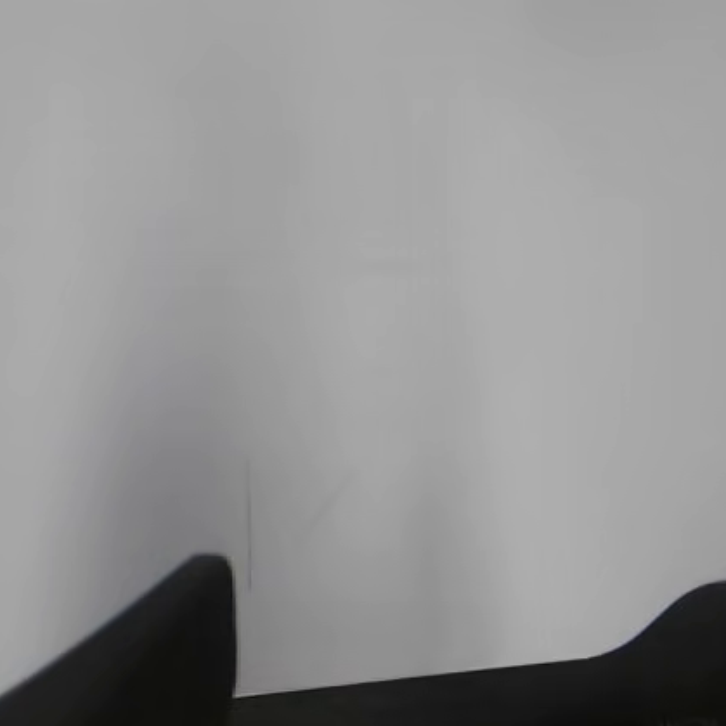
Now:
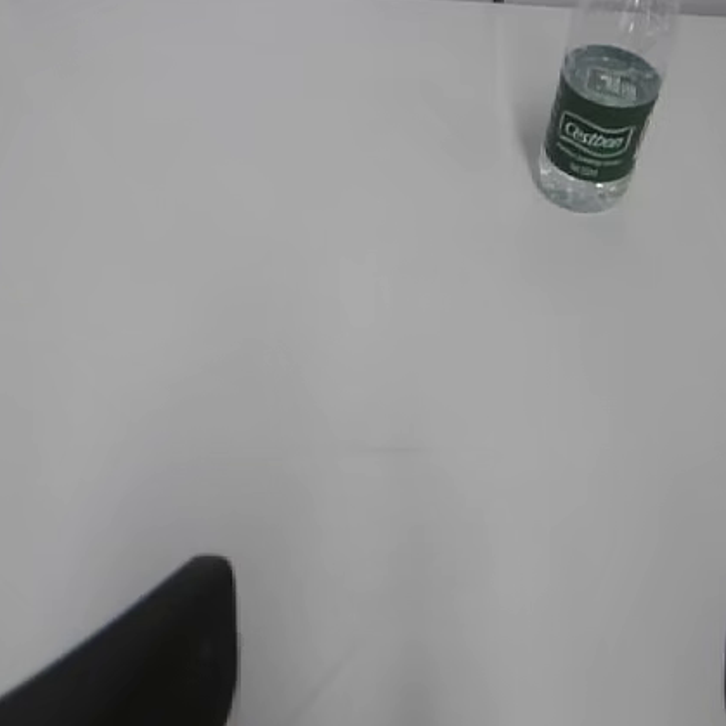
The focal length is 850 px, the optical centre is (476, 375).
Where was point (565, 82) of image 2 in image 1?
out of view
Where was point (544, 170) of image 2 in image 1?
out of view
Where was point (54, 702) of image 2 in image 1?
on the gripper
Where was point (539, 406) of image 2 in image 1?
[535, 213]
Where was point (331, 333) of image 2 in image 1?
[309, 133]
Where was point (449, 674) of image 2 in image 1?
[446, 495]
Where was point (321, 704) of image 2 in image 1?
[327, 526]
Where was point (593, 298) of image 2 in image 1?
[596, 79]
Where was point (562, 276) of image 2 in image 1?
[562, 51]
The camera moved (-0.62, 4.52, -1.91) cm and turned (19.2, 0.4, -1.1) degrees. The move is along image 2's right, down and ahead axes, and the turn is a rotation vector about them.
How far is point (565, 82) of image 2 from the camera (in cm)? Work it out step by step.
Match in image 1: out of view, so can't triangulate
Depth ≈ 46.5 cm
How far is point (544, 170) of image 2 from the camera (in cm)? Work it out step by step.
Match in image 1: out of view, so can't triangulate
Depth ≈ 51.7 cm
